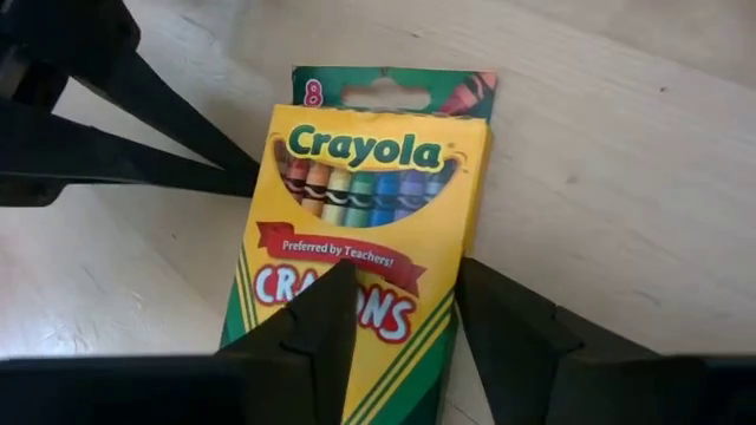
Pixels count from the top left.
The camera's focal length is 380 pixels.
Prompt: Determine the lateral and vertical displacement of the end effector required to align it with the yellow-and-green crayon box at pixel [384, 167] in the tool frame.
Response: left: 0.8 centimeters; up: 3.0 centimeters

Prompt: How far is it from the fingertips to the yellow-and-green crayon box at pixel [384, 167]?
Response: 3.2 centimeters

